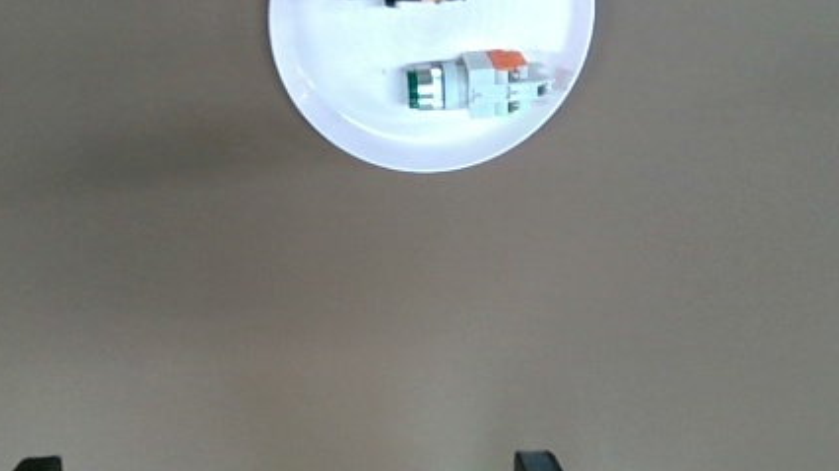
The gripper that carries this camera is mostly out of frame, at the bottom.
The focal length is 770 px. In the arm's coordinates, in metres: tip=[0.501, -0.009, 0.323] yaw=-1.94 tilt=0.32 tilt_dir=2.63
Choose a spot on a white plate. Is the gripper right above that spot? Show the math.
White plate: pixel (345, 50)
Going straight down, the gripper lands at: (340, 60)
Offset right in the picture ~ 0.003 m
Offset up in the picture ~ 0.006 m
Picture right, in the arm's axes = (cos(yaw), sin(yaw)) = (cos(-1.94), sin(-1.94)) = (-0.361, -0.933)
Picture up, in the arm's axes = (-sin(yaw), cos(yaw)) = (0.933, -0.361)
Move = offset right * picture right + offset up * picture up = 0.003 * (-0.361, -0.933) + 0.006 * (0.933, -0.361) = (0.005, -0.005) m
New position = tip + move = (0.501, -0.009) + (0.005, -0.005) = (0.506, -0.014) m
Length of the move = sqrt(0.005**2 + (-0.005)**2) = 0.007 m
Lined up (within 0.02 m)? 0.007 < 0.02, so yes
